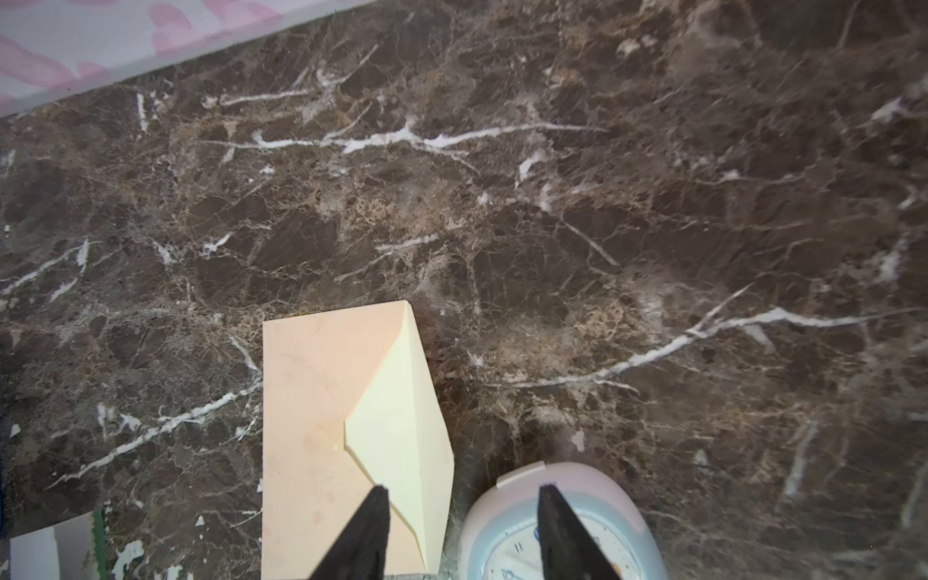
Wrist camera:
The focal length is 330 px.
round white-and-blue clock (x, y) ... (x=510, y=560)
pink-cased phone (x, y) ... no pink-cased phone in view
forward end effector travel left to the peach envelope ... 101 millimetres
